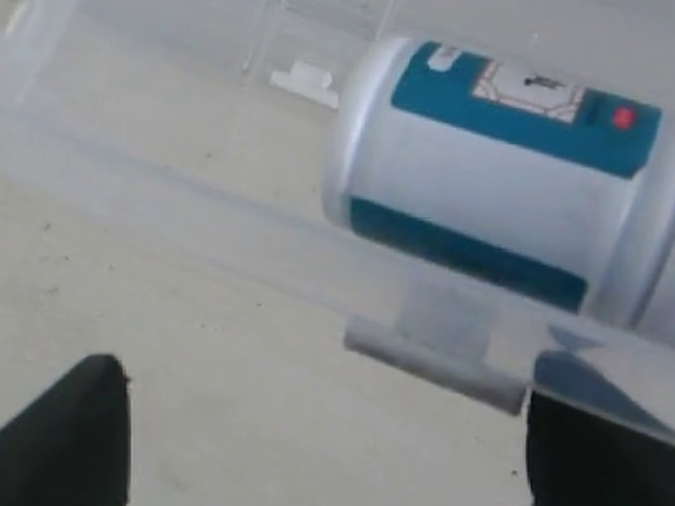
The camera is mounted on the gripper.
**is the spot at pixel 106,309 closer than 20 cm to the camera**
No

**What's the camera depth reading for the spot at pixel 631,163? Measure in cm. Roughly is fine. Tell me briefly.**
Estimated at 9 cm.

**Find the depth of the bottle located at 538,199. Measure in cm. Roughly is fine. Tell me briefly.**
Depth: 9 cm.

**distance camera the spot at pixel 216,447
Measure in cm. Roughly is fine. Tell me briefly.**
Looks like 31 cm.

**Depth check: is the spot at pixel 77,88 in front of the spot at pixel 320,40 from the camera's point of view?**
No

**Distance from the spot at pixel 631,163 to the bottle located at 538,199? Measure in cm. Roughly is fine. Tell me briefly.**
~1 cm

**Depth reading at the spot at pixel 17,450? Measure in cm. Roughly is fine. Tell me briefly.**
Estimated at 9 cm.

